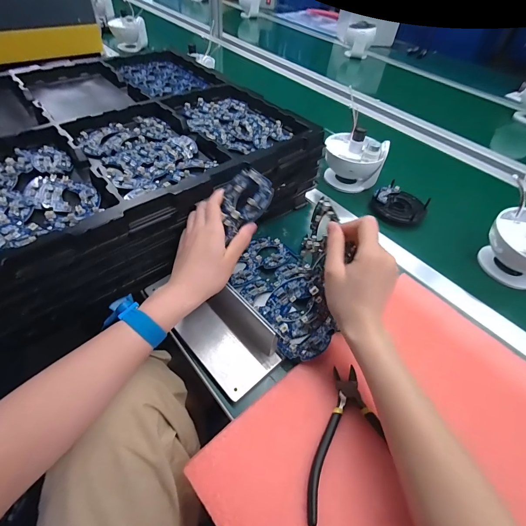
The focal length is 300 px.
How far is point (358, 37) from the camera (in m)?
1.228
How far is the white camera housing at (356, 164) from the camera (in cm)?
63.2
